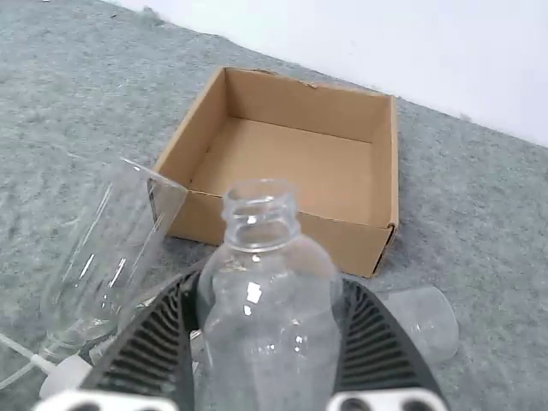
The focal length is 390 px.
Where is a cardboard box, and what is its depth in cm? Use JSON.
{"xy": [308, 104], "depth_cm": 35.0}
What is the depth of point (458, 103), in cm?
41.4
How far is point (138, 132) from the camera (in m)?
0.349
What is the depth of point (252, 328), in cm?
11.0
